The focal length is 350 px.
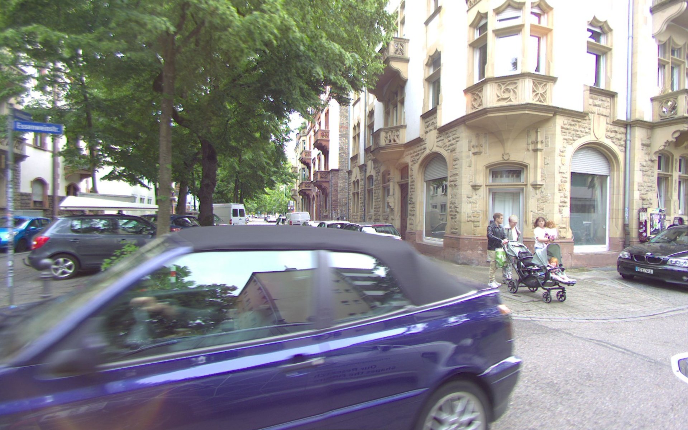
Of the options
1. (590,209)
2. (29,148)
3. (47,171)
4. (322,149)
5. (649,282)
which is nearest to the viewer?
(649,282)

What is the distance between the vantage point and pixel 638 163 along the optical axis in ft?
38.2

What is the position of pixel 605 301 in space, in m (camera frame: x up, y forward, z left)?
(-1.56, 6.80, -4.99)

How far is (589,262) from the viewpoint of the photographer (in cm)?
1103

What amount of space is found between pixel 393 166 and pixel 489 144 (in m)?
6.29

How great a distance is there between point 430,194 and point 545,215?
4926mm

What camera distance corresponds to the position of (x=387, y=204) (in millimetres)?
17244

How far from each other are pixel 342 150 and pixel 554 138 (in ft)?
72.3

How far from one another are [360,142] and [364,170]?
6.33 feet

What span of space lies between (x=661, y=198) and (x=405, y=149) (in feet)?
30.7

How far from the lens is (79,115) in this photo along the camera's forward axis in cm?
1132

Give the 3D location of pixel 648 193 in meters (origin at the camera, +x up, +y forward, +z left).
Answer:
(0.78, 11.93, -10.19)

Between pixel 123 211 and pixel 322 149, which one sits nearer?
pixel 123 211

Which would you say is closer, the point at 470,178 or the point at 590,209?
the point at 470,178

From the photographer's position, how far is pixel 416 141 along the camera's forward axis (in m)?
14.4

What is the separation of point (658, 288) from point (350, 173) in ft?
60.4

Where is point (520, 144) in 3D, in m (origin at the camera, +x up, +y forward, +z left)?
(2.12, 10.65, -5.25)

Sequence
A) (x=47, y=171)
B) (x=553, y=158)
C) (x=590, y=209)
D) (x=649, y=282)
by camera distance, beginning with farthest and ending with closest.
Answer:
(x=47, y=171), (x=590, y=209), (x=553, y=158), (x=649, y=282)

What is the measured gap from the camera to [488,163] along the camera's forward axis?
438 inches

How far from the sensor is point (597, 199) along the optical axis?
39.6 feet

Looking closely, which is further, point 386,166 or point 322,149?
point 322,149

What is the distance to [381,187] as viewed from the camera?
61.6 feet

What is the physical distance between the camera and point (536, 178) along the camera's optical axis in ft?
34.4
